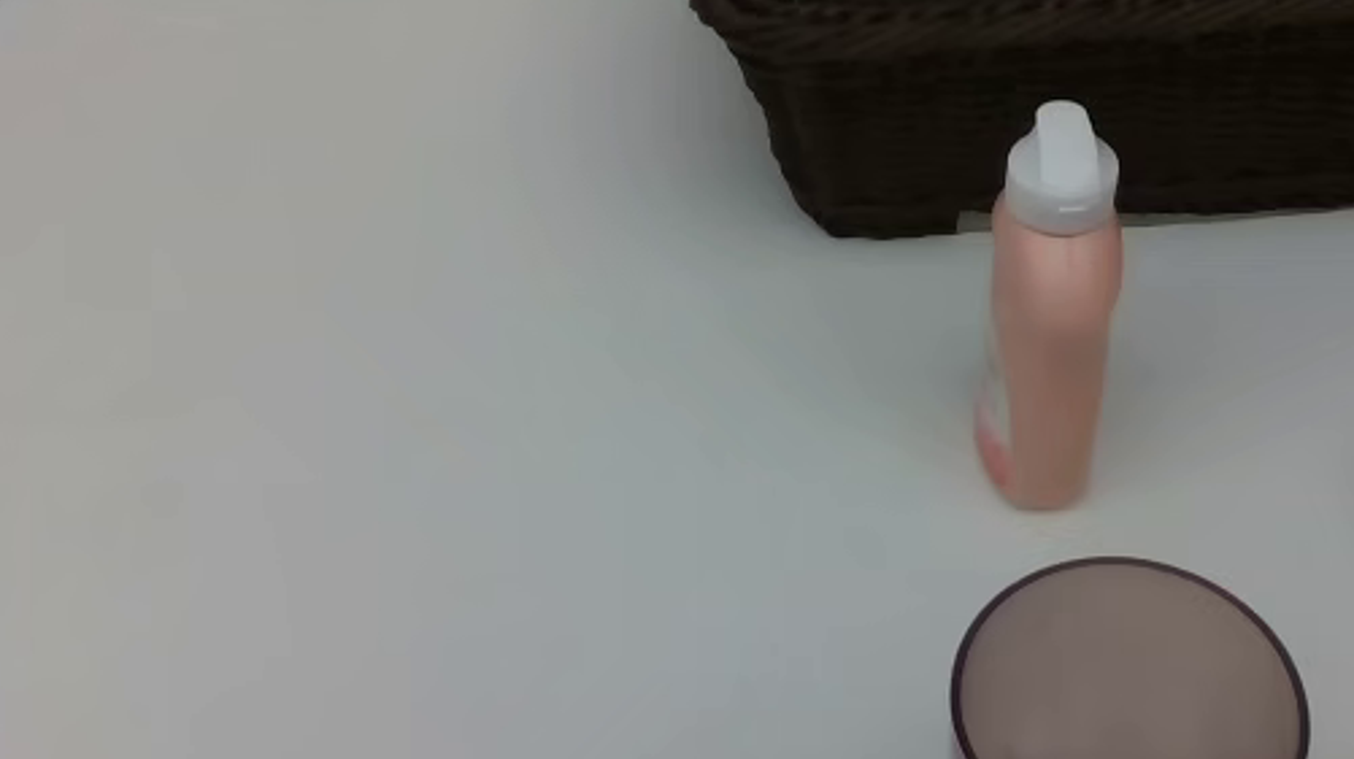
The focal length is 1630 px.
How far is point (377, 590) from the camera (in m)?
0.452
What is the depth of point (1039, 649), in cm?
35.3
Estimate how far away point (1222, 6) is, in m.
0.464
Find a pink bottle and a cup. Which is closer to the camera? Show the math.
Pink bottle: pixel (1055, 225), depth ≈ 40.7 cm
Cup: pixel (1128, 709), depth ≈ 36.9 cm
Comparison: 36.9 < 40.7
Closer: cup
